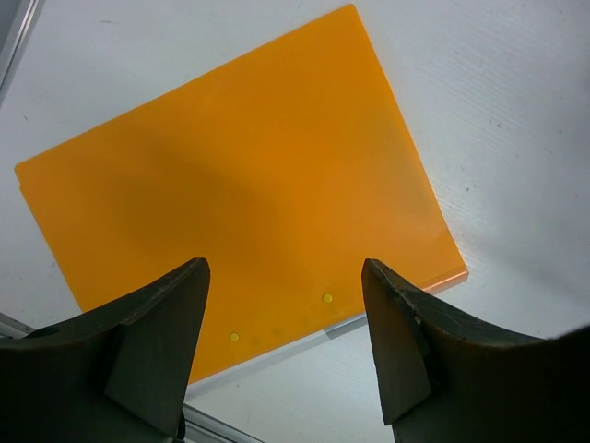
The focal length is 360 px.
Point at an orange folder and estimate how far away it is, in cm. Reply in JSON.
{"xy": [275, 168], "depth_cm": 29.5}
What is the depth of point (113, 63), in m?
0.297
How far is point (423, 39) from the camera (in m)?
0.291
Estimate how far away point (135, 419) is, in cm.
8.5
